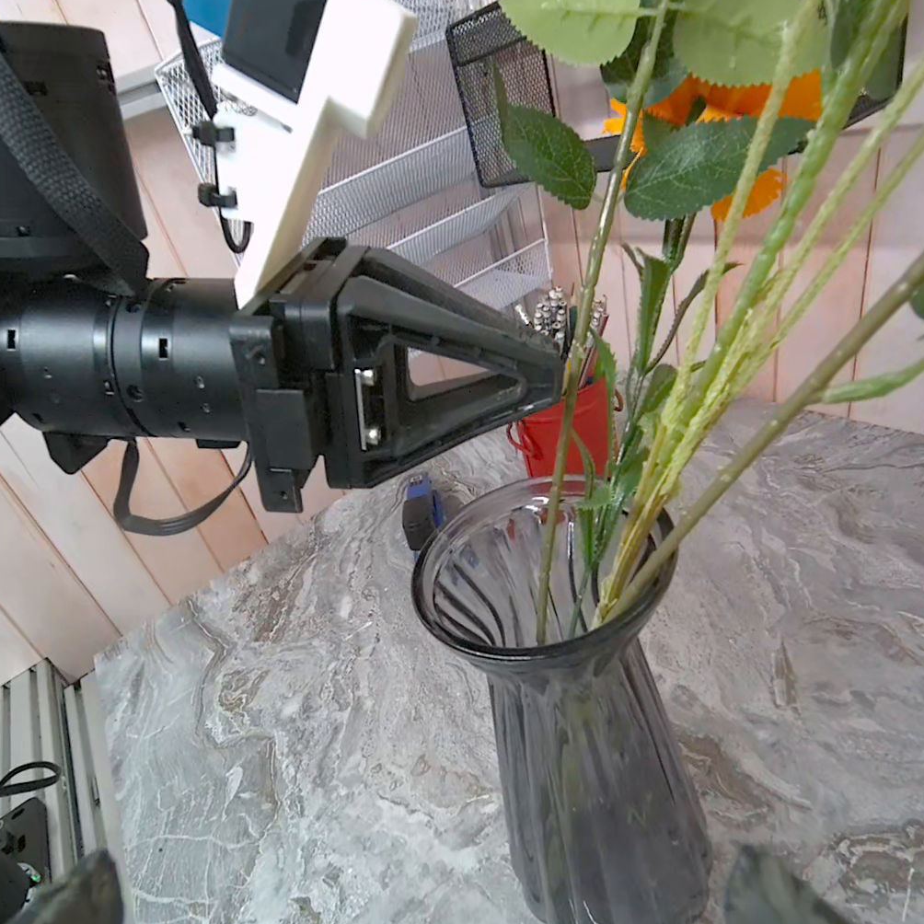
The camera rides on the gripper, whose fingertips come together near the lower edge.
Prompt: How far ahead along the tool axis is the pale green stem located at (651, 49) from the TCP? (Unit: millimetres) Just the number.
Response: 178

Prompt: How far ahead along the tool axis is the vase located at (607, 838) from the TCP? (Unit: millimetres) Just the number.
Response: 131

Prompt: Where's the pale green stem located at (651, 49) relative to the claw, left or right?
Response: right

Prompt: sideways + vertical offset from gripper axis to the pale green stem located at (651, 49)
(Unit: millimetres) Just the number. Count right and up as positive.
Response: 69, 129

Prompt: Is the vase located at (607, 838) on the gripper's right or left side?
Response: right

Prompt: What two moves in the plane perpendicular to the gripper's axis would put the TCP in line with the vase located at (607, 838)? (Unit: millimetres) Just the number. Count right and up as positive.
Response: 80, -152

